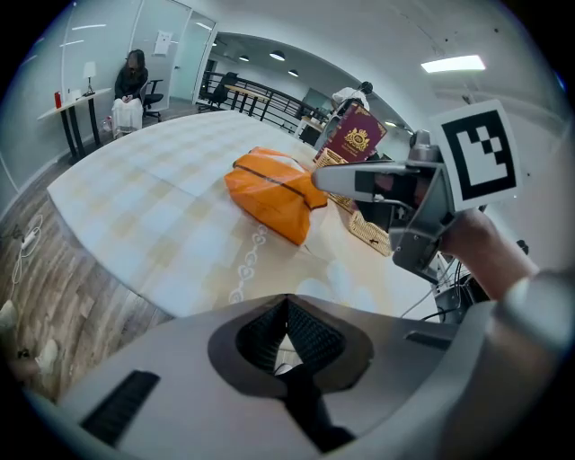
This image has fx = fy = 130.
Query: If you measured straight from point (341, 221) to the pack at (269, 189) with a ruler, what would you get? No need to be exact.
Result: 179 millimetres
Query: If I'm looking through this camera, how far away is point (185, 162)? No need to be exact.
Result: 175 millimetres
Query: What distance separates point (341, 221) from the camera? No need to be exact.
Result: 270 millimetres
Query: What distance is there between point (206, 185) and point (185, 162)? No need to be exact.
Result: 70 millimetres
